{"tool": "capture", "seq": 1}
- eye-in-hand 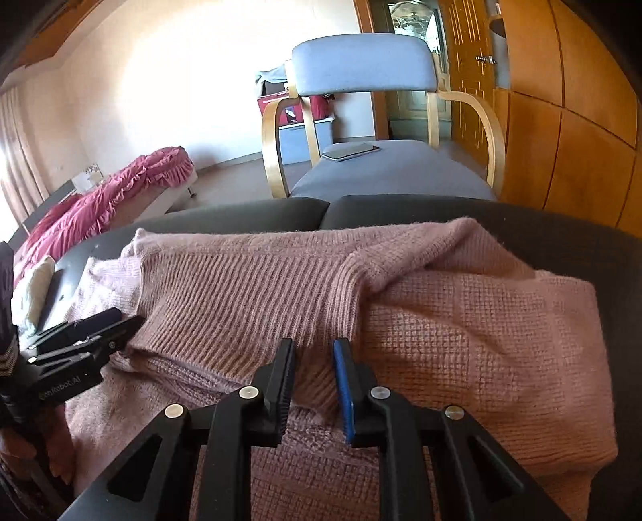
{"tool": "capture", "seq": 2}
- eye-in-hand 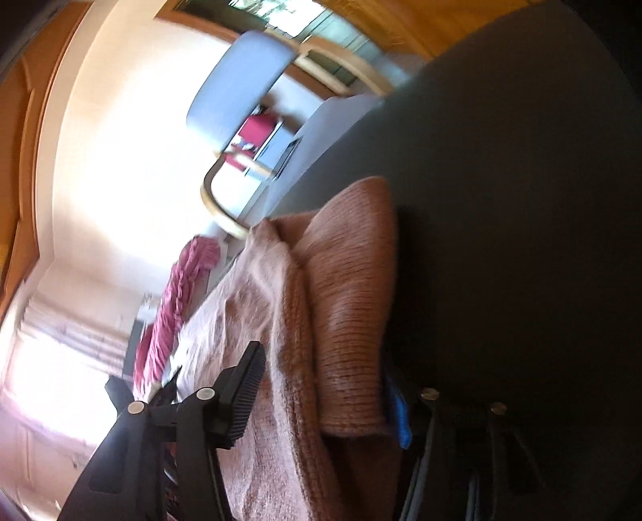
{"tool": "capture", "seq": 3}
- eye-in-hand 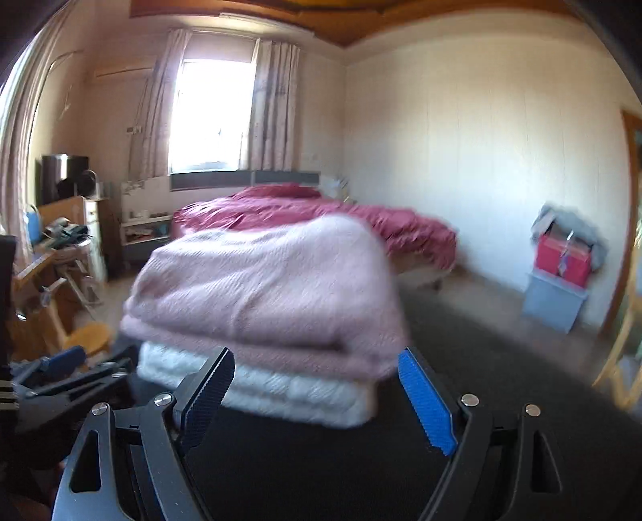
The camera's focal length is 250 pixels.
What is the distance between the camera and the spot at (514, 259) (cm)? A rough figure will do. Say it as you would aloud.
one hundred seventy-six centimetres

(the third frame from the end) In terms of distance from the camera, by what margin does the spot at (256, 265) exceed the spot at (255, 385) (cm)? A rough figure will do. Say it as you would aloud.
six centimetres

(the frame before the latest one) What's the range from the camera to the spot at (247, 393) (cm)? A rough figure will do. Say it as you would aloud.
nine centimetres

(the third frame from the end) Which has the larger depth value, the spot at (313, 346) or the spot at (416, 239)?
the spot at (416, 239)

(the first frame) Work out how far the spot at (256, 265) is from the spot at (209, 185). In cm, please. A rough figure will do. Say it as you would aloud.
two hundred twenty-four centimetres

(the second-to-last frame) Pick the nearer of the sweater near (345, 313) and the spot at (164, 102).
the sweater near (345, 313)

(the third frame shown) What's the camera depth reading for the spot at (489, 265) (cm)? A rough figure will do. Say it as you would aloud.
two hundred centimetres

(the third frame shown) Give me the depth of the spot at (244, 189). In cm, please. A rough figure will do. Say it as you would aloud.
two hundred nineteen centimetres

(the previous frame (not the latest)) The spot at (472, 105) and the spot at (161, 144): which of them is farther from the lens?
the spot at (161, 144)

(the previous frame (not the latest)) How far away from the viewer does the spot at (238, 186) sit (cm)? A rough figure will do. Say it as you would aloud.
two hundred forty-four centimetres

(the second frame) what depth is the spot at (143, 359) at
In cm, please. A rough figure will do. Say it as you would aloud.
two hundred thirty-one centimetres

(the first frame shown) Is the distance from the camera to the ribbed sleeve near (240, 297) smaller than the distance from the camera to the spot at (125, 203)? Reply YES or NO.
YES

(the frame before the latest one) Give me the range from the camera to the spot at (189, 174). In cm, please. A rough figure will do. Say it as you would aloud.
two hundred twenty-one centimetres

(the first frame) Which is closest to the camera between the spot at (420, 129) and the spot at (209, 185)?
the spot at (209, 185)

